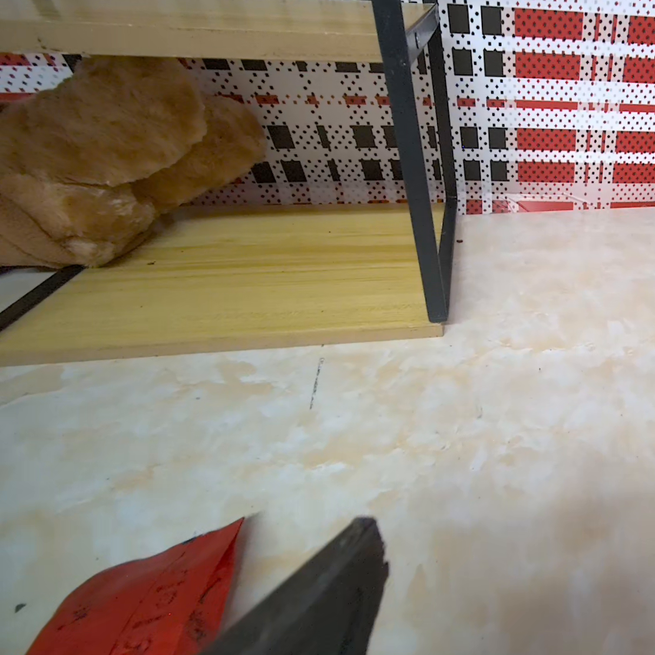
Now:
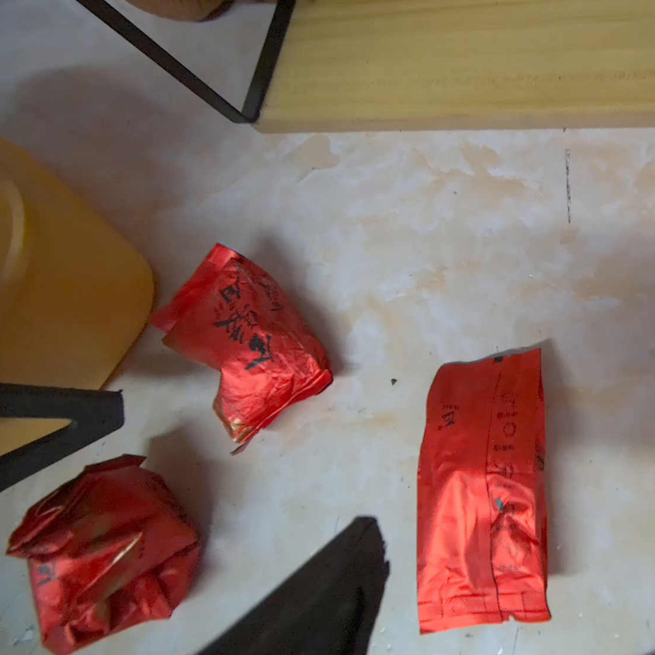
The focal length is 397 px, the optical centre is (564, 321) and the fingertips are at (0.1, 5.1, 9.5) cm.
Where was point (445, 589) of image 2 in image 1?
out of view
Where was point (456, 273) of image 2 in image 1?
[169, 467]
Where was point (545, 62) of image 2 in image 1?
[313, 303]
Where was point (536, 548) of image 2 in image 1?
out of view
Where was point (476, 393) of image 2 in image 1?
[132, 584]
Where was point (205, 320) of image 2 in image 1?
out of view
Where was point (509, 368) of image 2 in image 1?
[191, 549]
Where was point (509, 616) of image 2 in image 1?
out of view
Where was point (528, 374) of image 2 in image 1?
[214, 549]
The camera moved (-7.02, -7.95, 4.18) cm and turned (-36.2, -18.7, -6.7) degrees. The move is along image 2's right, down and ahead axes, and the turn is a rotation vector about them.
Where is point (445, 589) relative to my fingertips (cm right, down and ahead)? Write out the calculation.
Match in image 1: out of view, so can't triangulate
Estimated depth ≈ 16.6 cm
Right of the camera ≈ -5.0 cm
Down from the camera ≈ 10.5 cm
Offset = (right, down, depth) - fingertips = (-5.0, 10.5, 16.6) - (0.1, 5.1, 9.5) = (-5.1, 5.4, 7.1) cm
Would closing now pinch that exact spot? no
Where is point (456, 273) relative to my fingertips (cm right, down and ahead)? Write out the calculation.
Match in image 1: (169, 467)
Lens distortion: small, but non-square pixels can throw off triangulation
Estimated depth ≈ 22.0 cm
Right of the camera ≈ -6.0 cm
Down from the camera ≈ -2.5 cm
Offset = (right, down, depth) - fingertips = (-6.0, -2.5, 22.0) - (0.1, 5.1, 9.5) = (-6.1, -7.6, 12.5) cm
Would closing now pinch that exact spot? no
